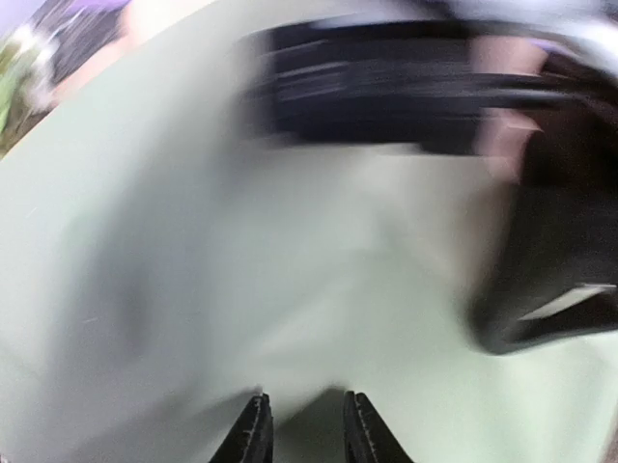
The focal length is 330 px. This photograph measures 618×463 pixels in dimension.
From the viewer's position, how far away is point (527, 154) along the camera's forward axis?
6.4 cm

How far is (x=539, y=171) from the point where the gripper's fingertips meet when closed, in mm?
91

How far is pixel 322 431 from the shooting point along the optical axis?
10.4 centimetres

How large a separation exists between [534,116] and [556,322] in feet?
0.223

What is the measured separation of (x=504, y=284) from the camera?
0.078m

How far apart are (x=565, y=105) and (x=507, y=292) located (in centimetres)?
5.0

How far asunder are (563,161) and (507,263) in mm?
32

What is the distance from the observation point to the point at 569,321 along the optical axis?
0.262ft

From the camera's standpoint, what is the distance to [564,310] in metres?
0.083

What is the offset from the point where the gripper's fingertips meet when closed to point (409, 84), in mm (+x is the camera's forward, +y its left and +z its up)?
(-39, -17, 81)

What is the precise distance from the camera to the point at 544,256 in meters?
0.058

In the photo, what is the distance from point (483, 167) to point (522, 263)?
0.252 feet

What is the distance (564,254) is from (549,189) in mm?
14

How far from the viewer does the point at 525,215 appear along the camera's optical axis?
0.211 ft

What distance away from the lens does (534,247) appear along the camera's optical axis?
61 millimetres

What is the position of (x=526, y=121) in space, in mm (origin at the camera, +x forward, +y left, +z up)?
(65, -56, 27)

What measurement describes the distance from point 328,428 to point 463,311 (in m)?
0.066

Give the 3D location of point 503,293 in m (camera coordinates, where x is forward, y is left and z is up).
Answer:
(0.079, -0.056, -0.017)

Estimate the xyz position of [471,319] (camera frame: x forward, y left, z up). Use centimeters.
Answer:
(10.7, -6.3, -3.2)

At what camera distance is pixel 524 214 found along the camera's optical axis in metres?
0.065
